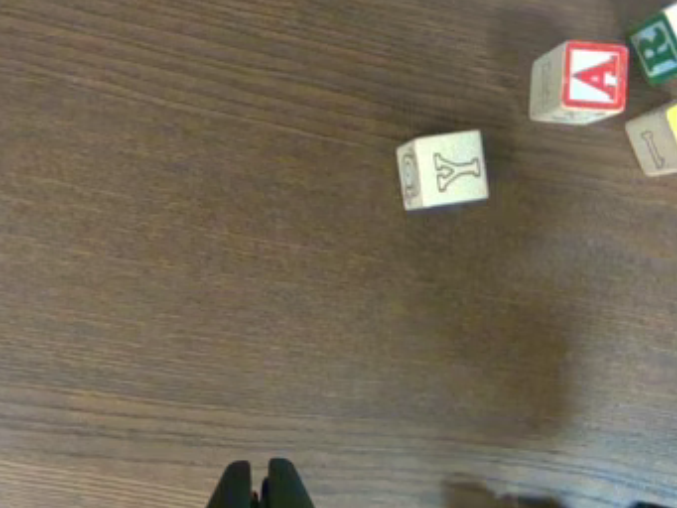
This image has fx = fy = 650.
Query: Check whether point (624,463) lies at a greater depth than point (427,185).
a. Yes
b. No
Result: a
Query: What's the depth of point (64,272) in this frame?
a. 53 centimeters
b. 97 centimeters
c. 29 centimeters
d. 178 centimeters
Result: c
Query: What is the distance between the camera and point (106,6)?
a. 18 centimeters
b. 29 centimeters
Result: b
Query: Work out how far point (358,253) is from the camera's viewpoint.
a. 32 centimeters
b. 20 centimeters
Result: a
